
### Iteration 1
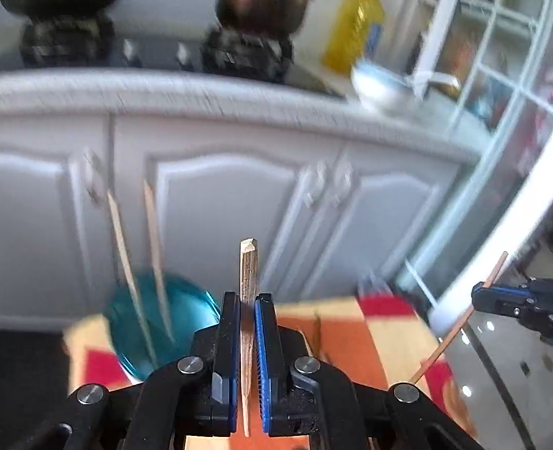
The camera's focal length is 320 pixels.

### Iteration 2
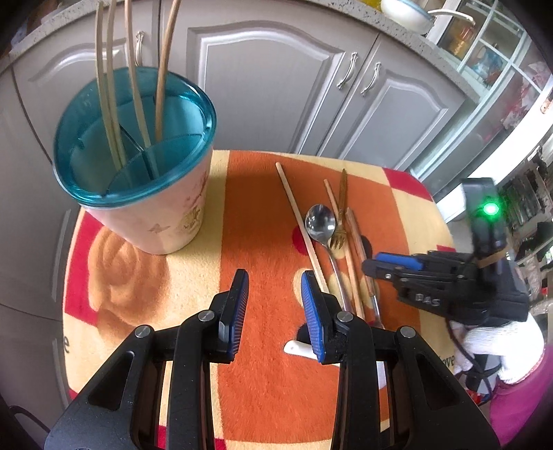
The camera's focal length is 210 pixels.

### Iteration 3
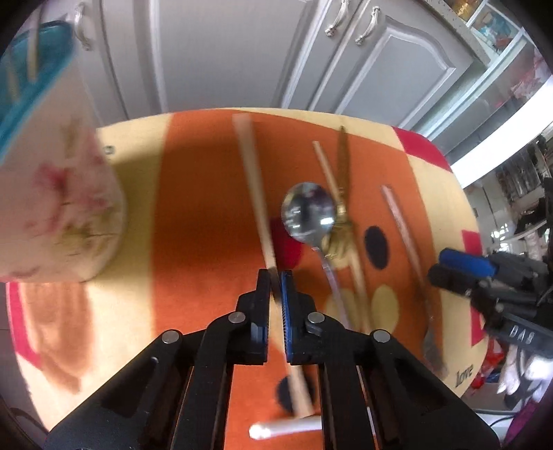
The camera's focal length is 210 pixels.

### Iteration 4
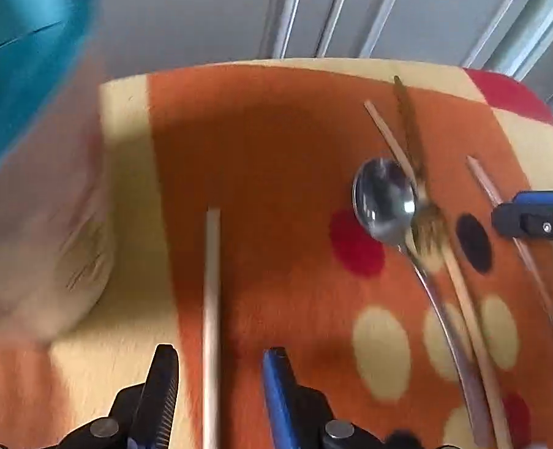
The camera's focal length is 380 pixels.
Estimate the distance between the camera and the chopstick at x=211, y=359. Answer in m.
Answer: 0.143 m
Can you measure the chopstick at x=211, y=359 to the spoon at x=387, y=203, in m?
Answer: 0.107 m
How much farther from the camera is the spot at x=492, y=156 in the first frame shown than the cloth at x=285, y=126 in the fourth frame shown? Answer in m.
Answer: 0.570 m
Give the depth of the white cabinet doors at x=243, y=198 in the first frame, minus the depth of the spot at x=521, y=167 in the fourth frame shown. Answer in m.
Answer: 0.395 m
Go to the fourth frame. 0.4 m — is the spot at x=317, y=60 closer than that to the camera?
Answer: yes
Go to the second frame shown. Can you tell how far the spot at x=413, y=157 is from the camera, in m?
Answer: 0.697 m
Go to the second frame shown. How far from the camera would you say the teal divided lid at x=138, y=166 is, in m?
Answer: 0.128 m
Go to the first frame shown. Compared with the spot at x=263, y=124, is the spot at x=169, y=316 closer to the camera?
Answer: yes
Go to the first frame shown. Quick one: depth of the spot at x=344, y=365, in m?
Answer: 0.451 m
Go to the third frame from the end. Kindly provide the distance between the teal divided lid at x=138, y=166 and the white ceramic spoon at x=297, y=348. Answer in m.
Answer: 0.199 m
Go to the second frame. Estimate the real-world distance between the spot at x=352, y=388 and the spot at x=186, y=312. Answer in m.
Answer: 0.167 m
